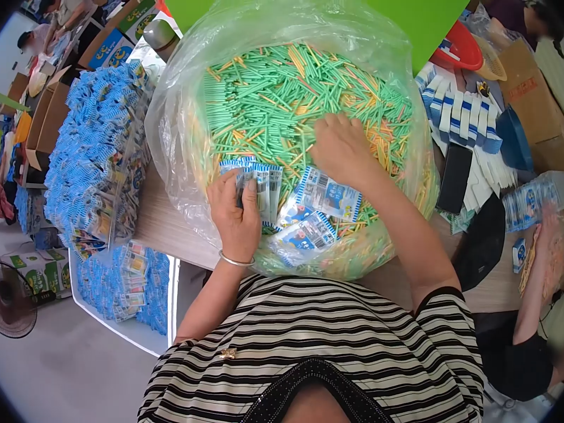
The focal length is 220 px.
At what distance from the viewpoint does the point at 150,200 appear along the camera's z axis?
469mm

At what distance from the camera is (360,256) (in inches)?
14.17

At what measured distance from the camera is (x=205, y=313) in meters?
0.32

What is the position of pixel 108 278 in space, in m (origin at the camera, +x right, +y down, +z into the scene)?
(-0.604, 0.235, 0.547)

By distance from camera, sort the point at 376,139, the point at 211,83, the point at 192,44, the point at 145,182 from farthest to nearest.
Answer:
the point at 145,182
the point at 376,139
the point at 211,83
the point at 192,44

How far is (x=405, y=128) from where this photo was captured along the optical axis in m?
0.35

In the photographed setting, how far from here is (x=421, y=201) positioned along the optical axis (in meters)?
0.35

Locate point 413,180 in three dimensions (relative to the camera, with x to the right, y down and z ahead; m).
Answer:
(0.229, -0.053, 0.326)

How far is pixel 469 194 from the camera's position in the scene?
377 mm

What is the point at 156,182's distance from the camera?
1.542 feet

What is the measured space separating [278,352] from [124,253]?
2.015 feet

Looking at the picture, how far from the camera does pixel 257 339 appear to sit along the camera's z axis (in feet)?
0.70

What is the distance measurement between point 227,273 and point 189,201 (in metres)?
0.15

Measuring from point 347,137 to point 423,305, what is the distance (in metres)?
0.27

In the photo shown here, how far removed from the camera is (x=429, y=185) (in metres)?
0.35

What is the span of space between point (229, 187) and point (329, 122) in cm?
18.6

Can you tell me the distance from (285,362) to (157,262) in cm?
59.5

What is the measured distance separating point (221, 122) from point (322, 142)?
0.17 metres

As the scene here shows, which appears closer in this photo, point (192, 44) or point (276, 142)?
point (192, 44)

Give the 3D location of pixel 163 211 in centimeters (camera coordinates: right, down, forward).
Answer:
(-28.7, 0.0, 46.9)

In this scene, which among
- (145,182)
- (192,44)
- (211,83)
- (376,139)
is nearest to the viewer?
(192,44)

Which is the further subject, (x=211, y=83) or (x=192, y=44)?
(x=211, y=83)

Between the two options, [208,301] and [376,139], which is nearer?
[208,301]
